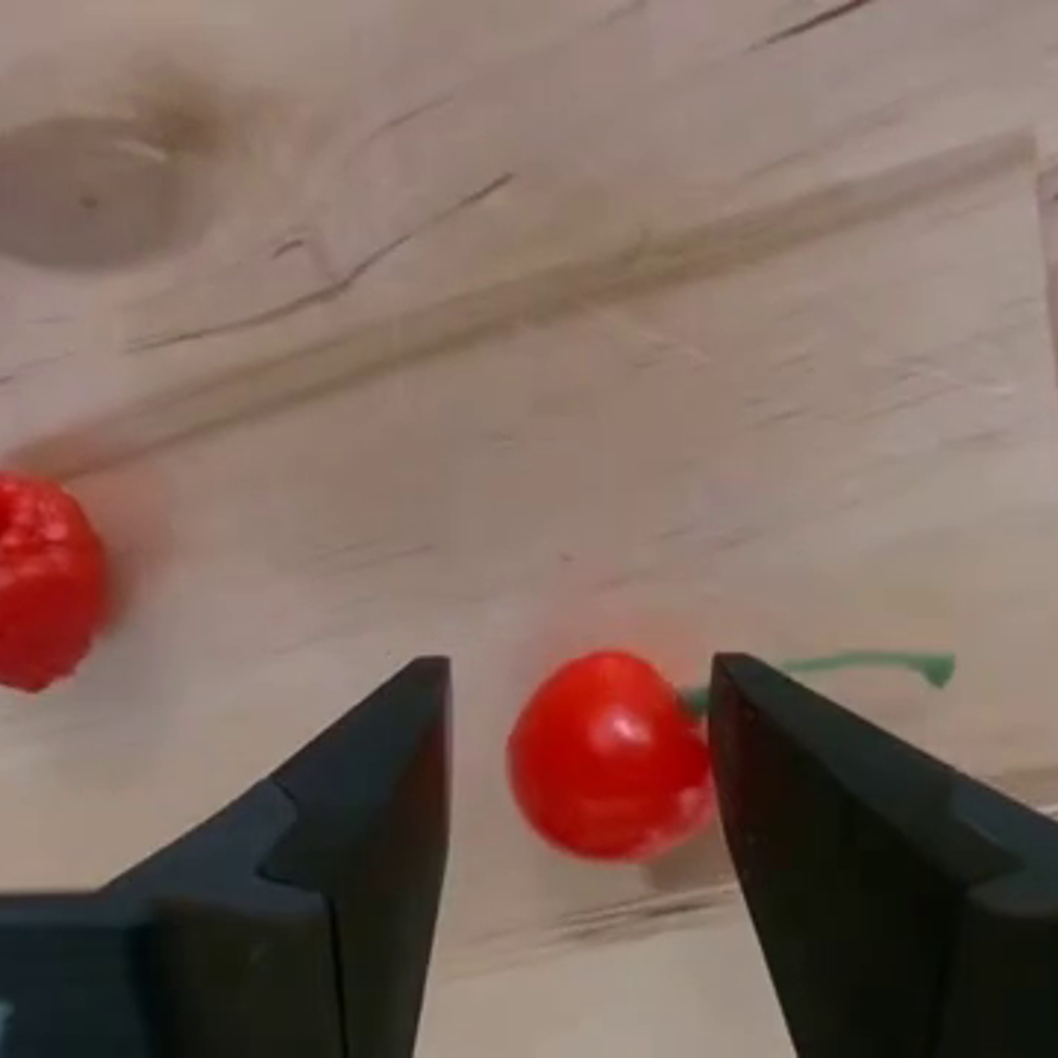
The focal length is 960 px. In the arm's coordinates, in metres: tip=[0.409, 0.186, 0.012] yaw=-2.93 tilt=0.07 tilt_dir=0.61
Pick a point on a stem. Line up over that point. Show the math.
Stem: pixel (933, 665)
Going straight down, the gripper lands at: (594, 646)
Gap right in the picture ≈ 0.044 m
Gap up in the picture ≈ -0.005 m
Picture right, in the arm's axes = (cos(yaw), sin(yaw)) = (cos(-2.93), sin(-2.93)) = (-0.978, -0.210)
Picture up, in the arm's axes = (-sin(yaw), cos(yaw)) = (0.210, -0.978)
Move = gap right × picture right + gap up × picture up = 0.044 × (-0.978, -0.210) + (-0.005) × (0.210, -0.978) = (-0.044, -0.004) m
Target = tip + move = (0.409, 0.186) + (-0.044, -0.004) = (0.365, 0.182) m
Length of the move = √((-0.044)² + (-0.004)²) = 0.044 m
Lined up to begin with (within 0.02 m)? 0.044 ≥ 0.02, so no
